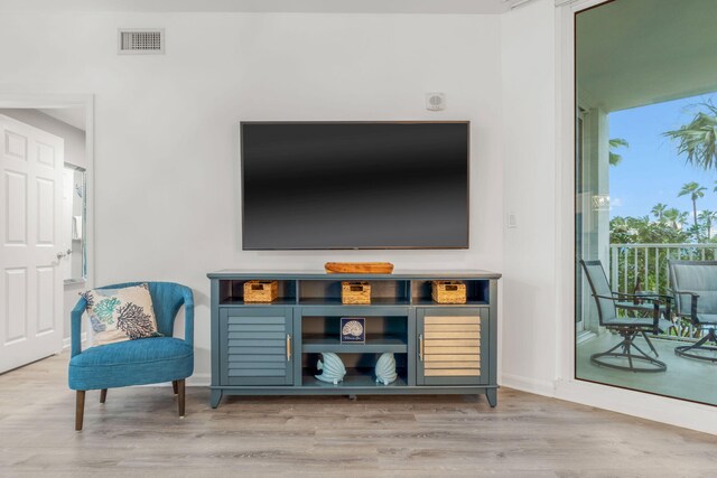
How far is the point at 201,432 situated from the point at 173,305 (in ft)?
2.97

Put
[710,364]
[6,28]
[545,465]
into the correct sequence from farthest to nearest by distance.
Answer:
1. [6,28]
2. [710,364]
3. [545,465]

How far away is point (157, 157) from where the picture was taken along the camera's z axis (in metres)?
2.99

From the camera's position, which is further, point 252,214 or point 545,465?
point 252,214

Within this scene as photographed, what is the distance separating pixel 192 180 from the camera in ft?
9.85

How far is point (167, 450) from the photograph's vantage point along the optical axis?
6.80ft

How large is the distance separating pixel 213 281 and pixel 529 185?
7.22 ft

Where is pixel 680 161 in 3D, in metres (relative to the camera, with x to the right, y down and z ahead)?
(1.85, -0.44, 2.40)

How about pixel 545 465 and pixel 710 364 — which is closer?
pixel 545 465

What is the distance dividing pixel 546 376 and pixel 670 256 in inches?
41.9

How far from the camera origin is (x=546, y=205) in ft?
9.26

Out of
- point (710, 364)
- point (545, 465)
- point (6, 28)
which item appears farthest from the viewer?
point (6, 28)

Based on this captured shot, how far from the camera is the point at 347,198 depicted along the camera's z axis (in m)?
2.89

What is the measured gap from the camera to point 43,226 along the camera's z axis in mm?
3732

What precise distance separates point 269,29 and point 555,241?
2487 millimetres

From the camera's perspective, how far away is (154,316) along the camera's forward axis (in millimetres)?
2697

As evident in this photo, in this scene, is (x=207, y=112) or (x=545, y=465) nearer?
(x=545, y=465)

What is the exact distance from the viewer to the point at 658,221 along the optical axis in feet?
8.09

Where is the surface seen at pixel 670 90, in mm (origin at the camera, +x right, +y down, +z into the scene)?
(1804, -862, 2418)

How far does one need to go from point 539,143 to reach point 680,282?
118 centimetres

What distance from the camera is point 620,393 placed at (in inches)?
101

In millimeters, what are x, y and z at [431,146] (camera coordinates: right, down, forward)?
(504, -639, 2873)

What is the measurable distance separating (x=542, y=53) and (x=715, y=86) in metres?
1.00
